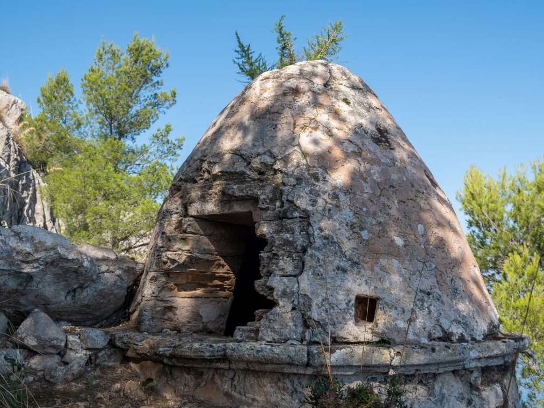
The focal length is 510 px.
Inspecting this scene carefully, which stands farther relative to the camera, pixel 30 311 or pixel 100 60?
pixel 100 60

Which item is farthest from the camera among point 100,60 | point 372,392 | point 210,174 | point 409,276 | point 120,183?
point 100,60

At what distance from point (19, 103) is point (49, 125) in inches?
67.5

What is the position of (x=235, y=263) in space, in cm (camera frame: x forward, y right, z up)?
(507, -36, -59)

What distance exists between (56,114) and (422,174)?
39.3 ft

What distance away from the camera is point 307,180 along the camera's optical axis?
4165 millimetres

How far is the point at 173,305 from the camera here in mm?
4681

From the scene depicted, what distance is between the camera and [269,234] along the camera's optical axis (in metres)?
4.10

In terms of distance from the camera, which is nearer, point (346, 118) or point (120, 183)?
point (346, 118)

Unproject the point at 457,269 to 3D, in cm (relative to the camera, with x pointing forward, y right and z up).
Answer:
(421, 153, -54)

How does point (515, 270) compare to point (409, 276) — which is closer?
point (409, 276)

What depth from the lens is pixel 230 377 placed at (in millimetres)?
3824

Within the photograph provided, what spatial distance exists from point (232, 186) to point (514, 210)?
26.1 feet

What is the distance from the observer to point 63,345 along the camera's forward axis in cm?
416

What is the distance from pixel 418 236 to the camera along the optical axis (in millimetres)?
4152

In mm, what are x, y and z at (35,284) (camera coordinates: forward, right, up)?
(4176, -1914, -650)

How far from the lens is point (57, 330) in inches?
164

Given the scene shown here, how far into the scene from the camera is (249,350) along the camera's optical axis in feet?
11.8

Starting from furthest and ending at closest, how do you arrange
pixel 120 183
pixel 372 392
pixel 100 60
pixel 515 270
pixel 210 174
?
pixel 100 60 > pixel 120 183 > pixel 515 270 > pixel 210 174 > pixel 372 392

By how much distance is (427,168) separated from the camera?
500 centimetres

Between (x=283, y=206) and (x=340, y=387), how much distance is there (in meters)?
1.57

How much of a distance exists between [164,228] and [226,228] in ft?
1.96

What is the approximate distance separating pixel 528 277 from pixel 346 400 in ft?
23.1
